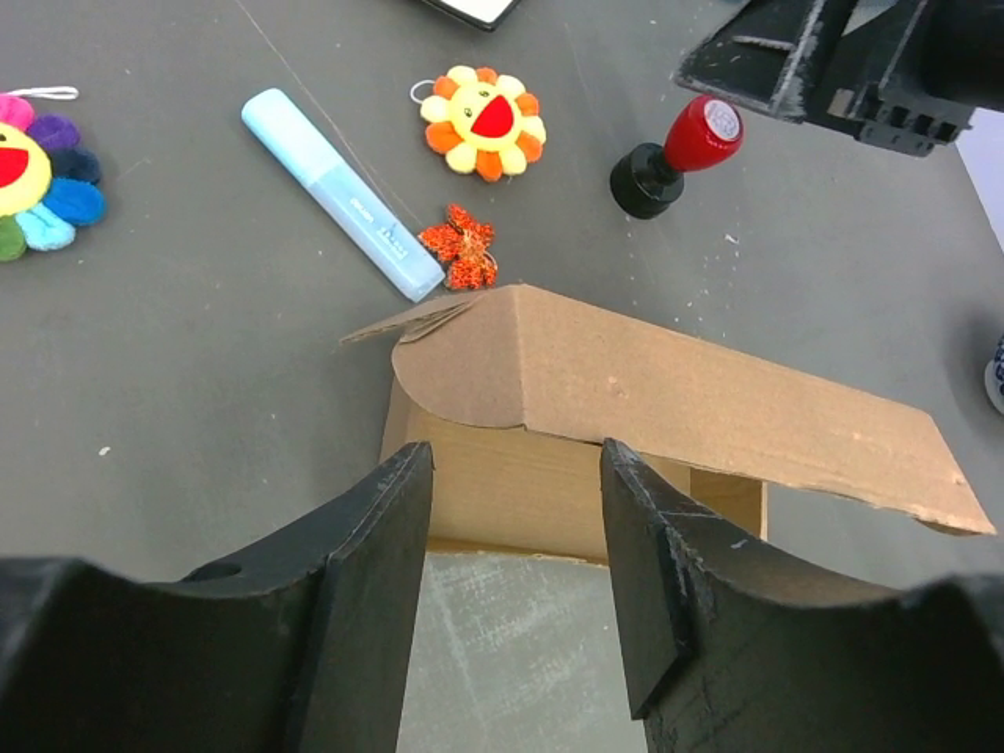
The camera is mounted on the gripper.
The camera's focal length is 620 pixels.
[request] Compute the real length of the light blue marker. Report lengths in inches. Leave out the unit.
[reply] 4.6
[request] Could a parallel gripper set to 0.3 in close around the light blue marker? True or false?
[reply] false
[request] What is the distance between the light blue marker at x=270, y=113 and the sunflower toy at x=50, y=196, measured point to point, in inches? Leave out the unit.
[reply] 3.7
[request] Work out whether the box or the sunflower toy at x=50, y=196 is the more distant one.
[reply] sunflower toy
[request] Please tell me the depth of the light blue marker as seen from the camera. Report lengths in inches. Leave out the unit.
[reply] 10.9
